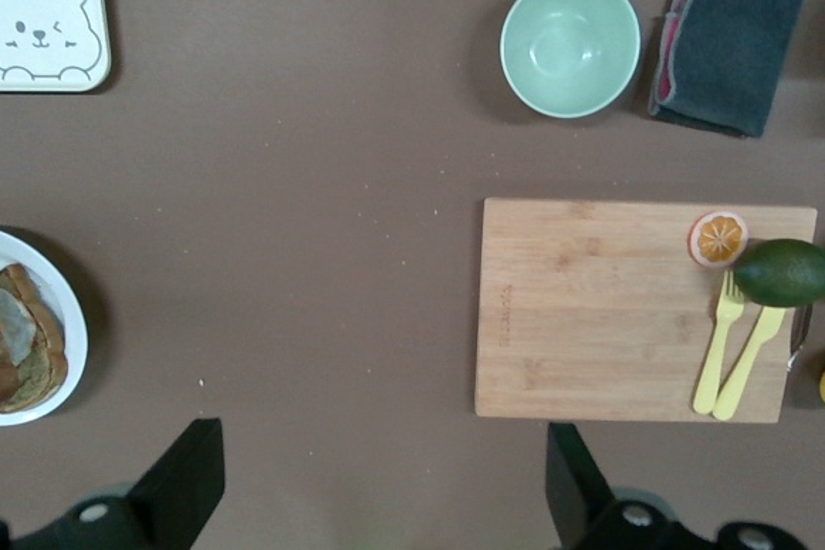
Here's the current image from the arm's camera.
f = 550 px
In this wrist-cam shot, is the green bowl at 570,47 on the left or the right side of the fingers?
right

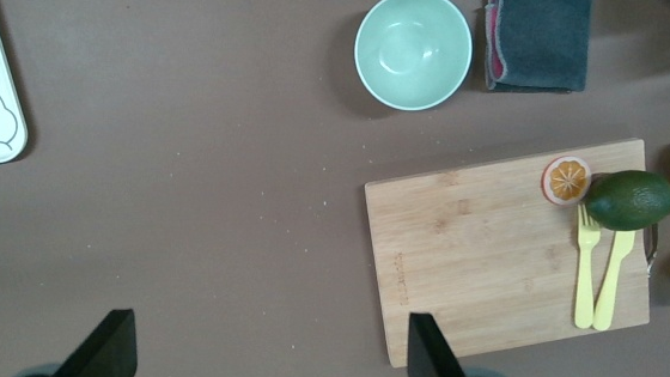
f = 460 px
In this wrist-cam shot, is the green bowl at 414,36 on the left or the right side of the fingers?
right

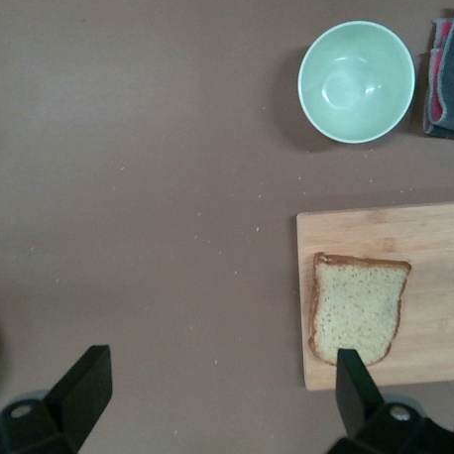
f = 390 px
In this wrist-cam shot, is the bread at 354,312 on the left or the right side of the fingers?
right

